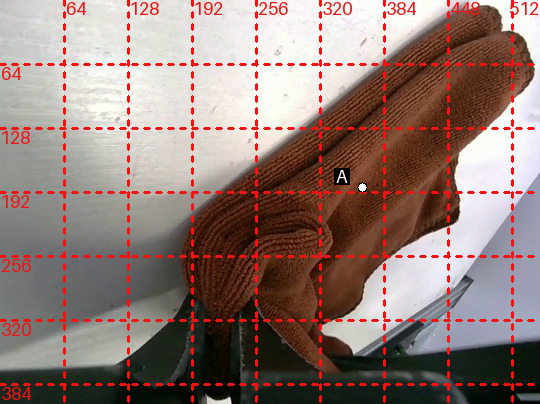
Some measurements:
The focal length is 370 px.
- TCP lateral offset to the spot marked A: Right by 0.062 m
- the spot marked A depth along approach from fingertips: 0.045 m
